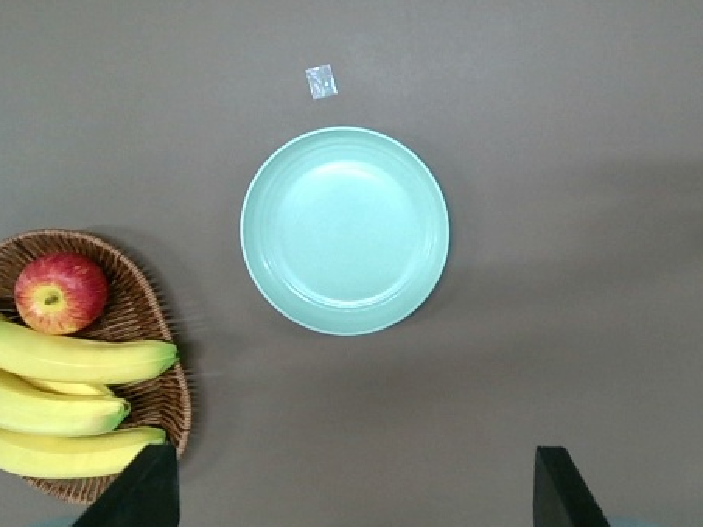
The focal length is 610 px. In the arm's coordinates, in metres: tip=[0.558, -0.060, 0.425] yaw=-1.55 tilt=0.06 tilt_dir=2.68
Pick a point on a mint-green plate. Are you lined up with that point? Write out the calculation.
Mint-green plate: pixel (346, 227)
Where the gripper would land: (398, 234)
Offset right in the picture ≈ -0.051 m
Offset up in the picture ≈ 0.008 m
Picture right, in the arm's axes = (cos(yaw), sin(yaw)) = (cos(-1.55), sin(-1.55)) = (0.021, -1.000)
Picture up, in the arm's axes = (-sin(yaw), cos(yaw)) = (1.000, 0.021)
Move = offset right * picture right + offset up * picture up = -0.051 * (0.021, -1.000) + 0.008 * (1.000, 0.021) = (0.007, 0.051) m
Target = tip + move = (0.558, -0.060) + (0.007, 0.051) = (0.565, -0.009) m
Distance to move = sqrt(0.007^2 + 0.051^2) = 0.051 m
Lined up (within 0.02 m)? 0.051 >= 0.02, so no
